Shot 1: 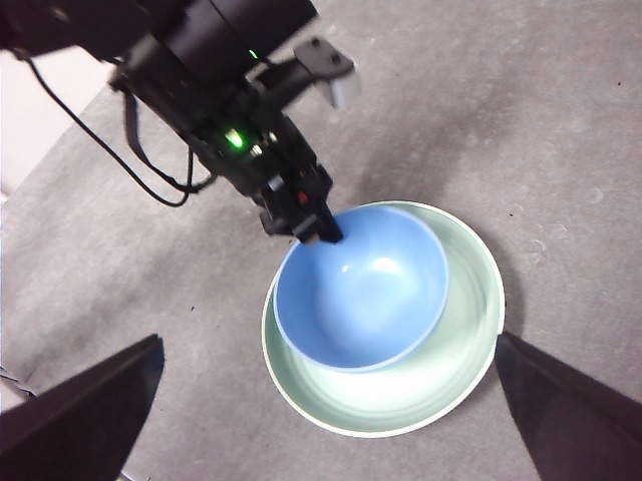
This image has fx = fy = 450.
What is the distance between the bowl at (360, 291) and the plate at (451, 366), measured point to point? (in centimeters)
9.5
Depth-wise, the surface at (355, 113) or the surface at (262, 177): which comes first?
surface at (262, 177)
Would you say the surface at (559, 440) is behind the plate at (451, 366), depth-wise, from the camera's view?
no
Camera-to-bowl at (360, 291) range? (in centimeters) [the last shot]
38.6
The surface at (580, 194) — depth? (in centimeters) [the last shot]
37.2
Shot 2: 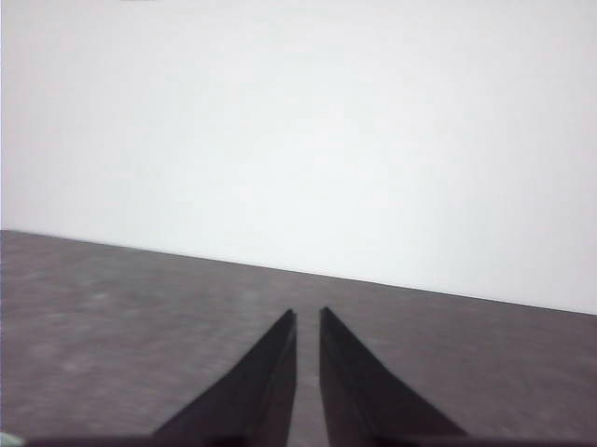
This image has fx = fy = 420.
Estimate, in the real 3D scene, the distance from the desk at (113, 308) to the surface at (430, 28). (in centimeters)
62.3
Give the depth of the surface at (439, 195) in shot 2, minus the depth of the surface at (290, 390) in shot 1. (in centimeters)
32.6
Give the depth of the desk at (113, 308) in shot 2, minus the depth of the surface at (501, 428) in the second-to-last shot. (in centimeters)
31.7
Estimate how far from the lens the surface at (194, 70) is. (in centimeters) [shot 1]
24.9
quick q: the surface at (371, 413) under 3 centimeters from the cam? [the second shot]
no
